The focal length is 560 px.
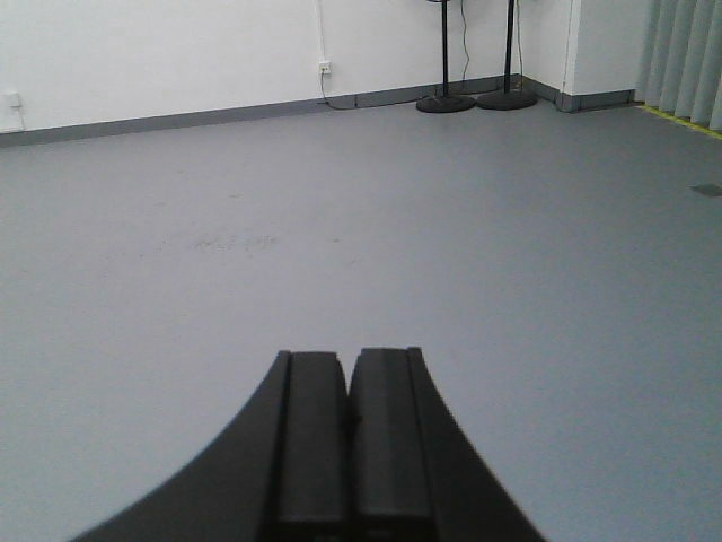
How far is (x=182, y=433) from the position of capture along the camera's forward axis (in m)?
1.284

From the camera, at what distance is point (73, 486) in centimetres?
117.6

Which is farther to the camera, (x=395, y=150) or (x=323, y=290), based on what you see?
(x=395, y=150)

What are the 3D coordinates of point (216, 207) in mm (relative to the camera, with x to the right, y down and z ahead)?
(-583, -169, 2458)

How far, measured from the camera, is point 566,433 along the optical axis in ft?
3.917

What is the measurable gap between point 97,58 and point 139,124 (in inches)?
17.93

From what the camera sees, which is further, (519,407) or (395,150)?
(395,150)

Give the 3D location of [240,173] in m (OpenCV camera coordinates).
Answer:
(-0.546, -0.367, 2.834)

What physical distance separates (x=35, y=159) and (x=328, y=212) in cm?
209.2

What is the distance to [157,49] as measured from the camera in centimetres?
351.5

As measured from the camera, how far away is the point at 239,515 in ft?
0.289

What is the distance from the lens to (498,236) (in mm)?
1997

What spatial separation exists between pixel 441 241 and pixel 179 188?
54.33 inches

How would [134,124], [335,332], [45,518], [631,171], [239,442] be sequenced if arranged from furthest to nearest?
[134,124] > [631,171] > [335,332] > [45,518] > [239,442]

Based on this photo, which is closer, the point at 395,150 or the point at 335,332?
the point at 335,332

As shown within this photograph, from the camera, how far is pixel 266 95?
12.197 ft

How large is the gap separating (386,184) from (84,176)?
163.7 centimetres

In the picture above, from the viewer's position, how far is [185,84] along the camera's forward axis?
362.6 cm

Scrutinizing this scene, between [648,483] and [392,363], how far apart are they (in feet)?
3.827

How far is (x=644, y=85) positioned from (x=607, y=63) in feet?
0.815

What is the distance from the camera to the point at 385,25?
11.817 feet

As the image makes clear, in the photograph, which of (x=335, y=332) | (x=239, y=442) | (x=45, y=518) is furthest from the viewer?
(x=335, y=332)

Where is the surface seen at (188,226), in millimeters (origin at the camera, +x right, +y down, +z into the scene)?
(-657, -80, 2305)
